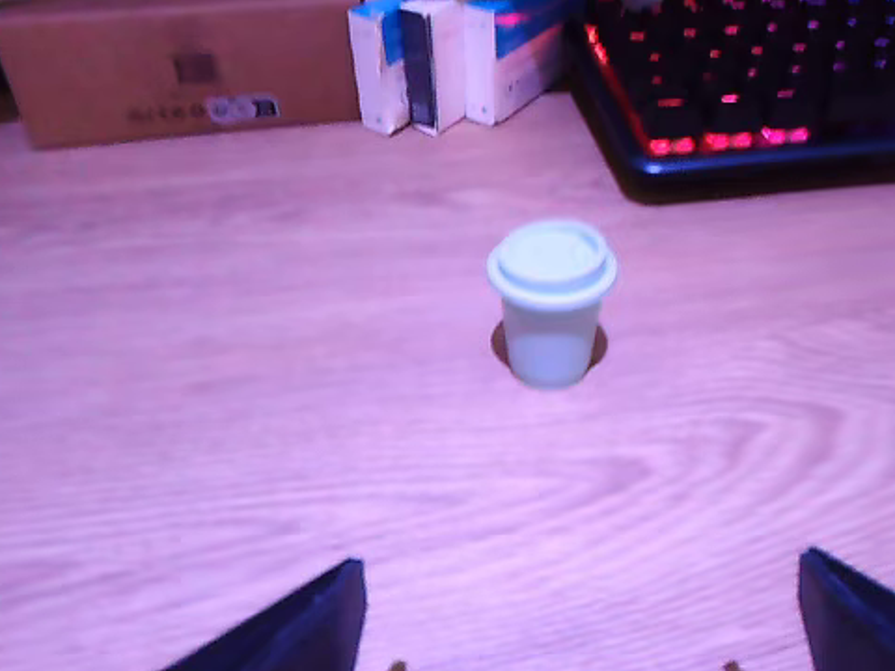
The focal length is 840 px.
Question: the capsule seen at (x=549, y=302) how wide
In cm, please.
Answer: 3.1

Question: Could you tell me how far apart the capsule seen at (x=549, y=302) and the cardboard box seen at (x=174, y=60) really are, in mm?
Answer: 229

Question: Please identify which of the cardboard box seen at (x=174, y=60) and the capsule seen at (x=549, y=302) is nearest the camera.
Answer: capsule

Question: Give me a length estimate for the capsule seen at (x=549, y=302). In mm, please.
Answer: 48

